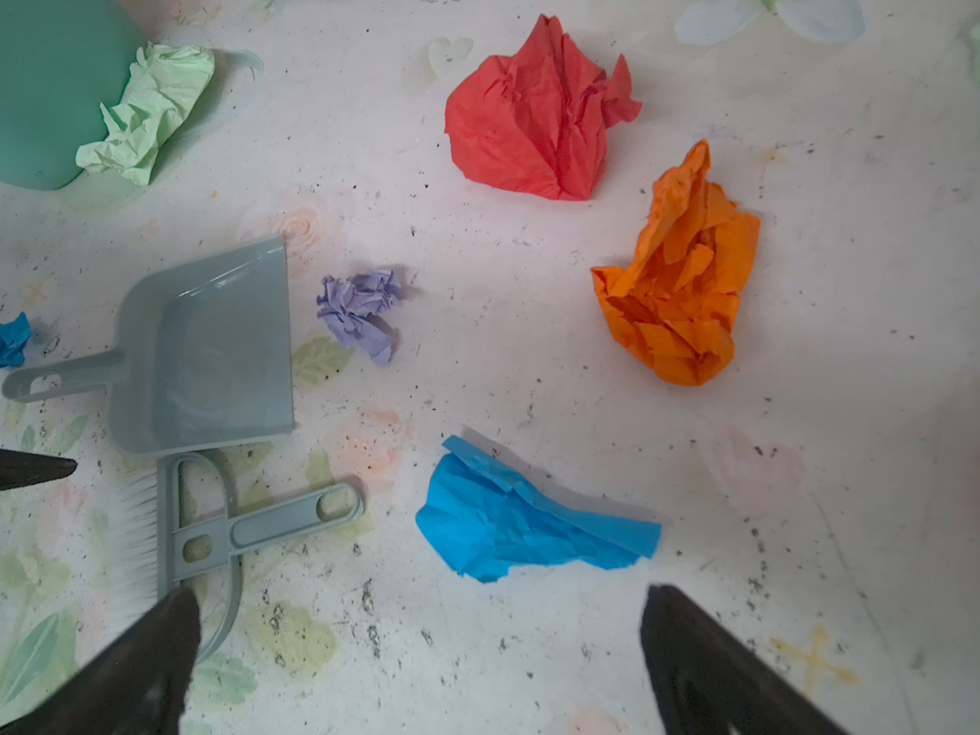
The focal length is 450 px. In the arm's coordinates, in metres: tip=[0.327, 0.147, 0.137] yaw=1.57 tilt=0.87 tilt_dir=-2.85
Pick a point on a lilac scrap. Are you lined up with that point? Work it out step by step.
Lilac scrap: pixel (351, 300)
Going straight down, the gripper lands at: (497, 572)
Error right in the picture: about -0.073 m
Error up in the picture: about 0.127 m
Picture right, in the arm's axes = (cos(yaw), sin(yaw)) = (cos(1.57), sin(1.57)) = (0.001, 1.000)
Picture up, in the arm's axes = (-sin(yaw), cos(yaw)) = (-1.000, 0.001)
Move = error right * picture right + error up * picture up = -0.073 * (0.001, 1.000) + 0.127 * (-1.000, 0.001) = (-0.127, -0.073) m
Target = tip + move = (0.327, 0.147) + (-0.127, -0.073) = (0.200, 0.074) m
Length of the move = sqrt((-0.127)^2 + (-0.073)^2) = 0.146 m
Lined up (within 0.02 m)? 0.146 >= 0.02, so no
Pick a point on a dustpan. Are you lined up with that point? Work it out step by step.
Dustpan: pixel (194, 370)
Going straight down, the gripper lands at: (497, 572)
Error right in the picture: about -0.197 m
Error up in the picture: about 0.110 m
Picture right, in the arm's axes = (cos(yaw), sin(yaw)) = (cos(1.57), sin(1.57)) = (0.001, 1.000)
Picture up, in the arm's axes = (-sin(yaw), cos(yaw)) = (-1.000, 0.001)
Move = error right * picture right + error up * picture up = -0.197 * (0.001, 1.000) + 0.110 * (-1.000, 0.001) = (-0.110, -0.197) m
Target = tip + move = (0.327, 0.147) + (-0.110, -0.197) = (0.217, -0.050) m
Length of the move = sqrt((-0.110)^2 + (-0.197)^2) = 0.226 m
Lined up (within 0.02 m)? 0.226 >= 0.02, so no
